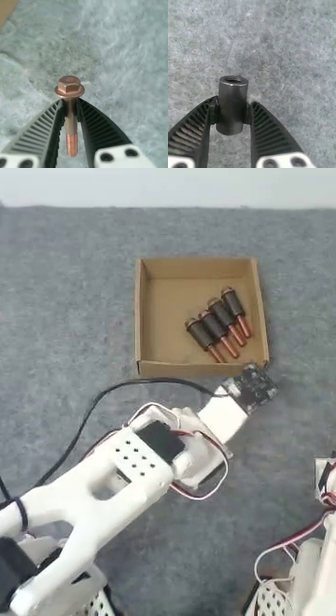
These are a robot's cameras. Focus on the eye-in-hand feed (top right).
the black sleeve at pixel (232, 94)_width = 1.9 cm
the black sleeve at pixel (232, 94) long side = 4.2 cm
